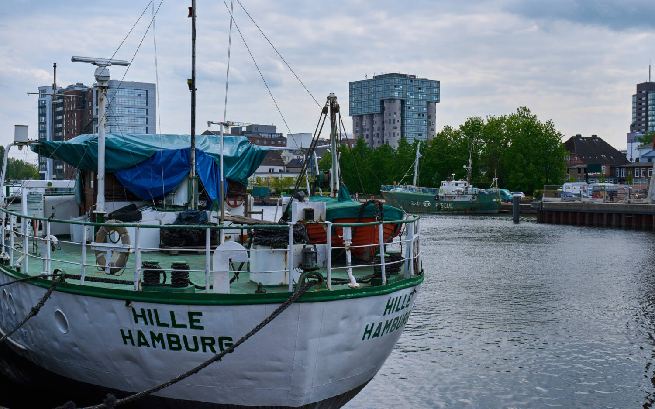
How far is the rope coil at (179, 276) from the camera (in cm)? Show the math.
Edge pixels: (180, 262), (180, 287)
True size ≈ 36.7 cm
Size in the image = 287 - 262 = 25 px
Focal length ≈ 580 px
Depth = focal length · true size / size in the image = 580 · 36.7 / 25 = 851.4 cm
